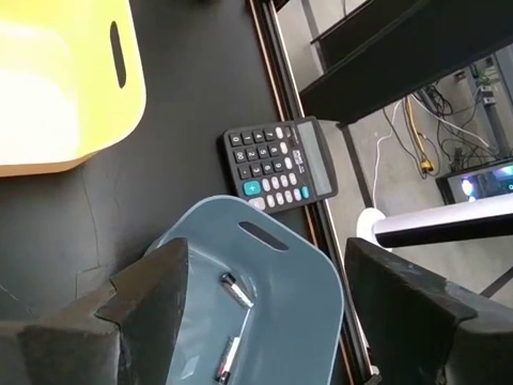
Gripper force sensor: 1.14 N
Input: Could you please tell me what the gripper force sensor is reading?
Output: The gripper force sensor is reading 1.14 N.
Input: would 10 cm of forward travel leave the gripper short of the blue bin seen at 298,280
Output: yes
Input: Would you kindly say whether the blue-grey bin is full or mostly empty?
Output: Mostly empty
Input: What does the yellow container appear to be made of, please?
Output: It appears to be made of plastic.
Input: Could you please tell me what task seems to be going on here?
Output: Sorting small items into bins
